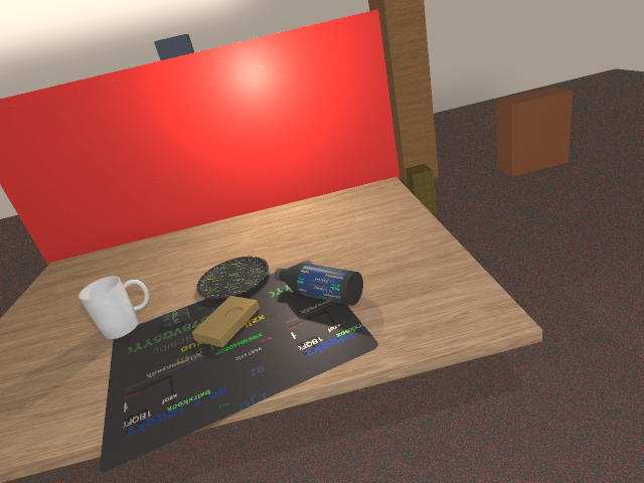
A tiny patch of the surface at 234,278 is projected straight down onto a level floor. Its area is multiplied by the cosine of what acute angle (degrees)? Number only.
0
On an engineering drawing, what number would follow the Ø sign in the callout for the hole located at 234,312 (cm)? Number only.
3.8
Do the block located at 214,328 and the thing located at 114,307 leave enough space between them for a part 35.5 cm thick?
no
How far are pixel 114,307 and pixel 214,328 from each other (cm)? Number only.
23.5
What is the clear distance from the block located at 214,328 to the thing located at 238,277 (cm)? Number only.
0.8
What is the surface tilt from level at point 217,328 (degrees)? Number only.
0
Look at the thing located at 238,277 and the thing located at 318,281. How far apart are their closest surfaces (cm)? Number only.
5.2
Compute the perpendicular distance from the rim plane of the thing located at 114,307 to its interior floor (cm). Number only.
10.5
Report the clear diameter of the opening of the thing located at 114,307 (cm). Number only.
8.0
